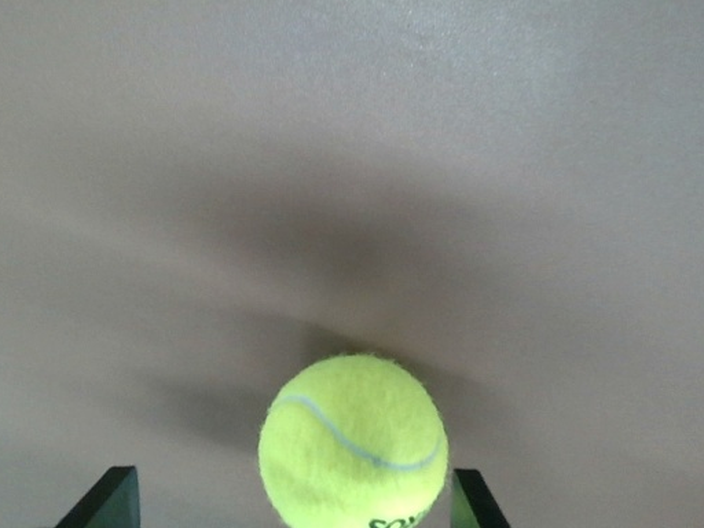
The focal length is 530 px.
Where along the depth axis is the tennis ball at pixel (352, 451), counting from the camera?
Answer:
7in
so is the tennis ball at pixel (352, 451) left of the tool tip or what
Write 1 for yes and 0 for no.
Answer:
0
